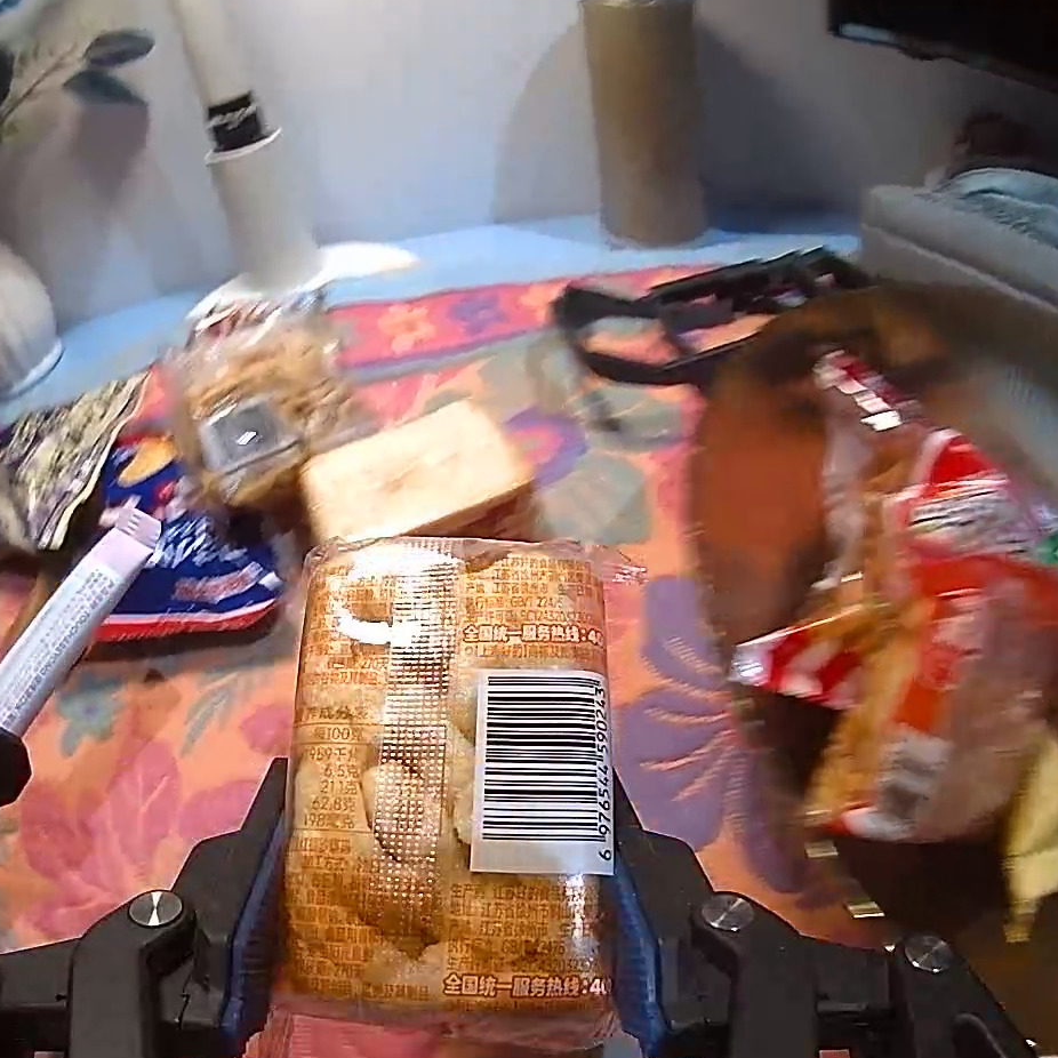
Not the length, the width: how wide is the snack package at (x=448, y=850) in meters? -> 0.044 m.
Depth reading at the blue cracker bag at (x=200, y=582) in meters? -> 0.244 m.
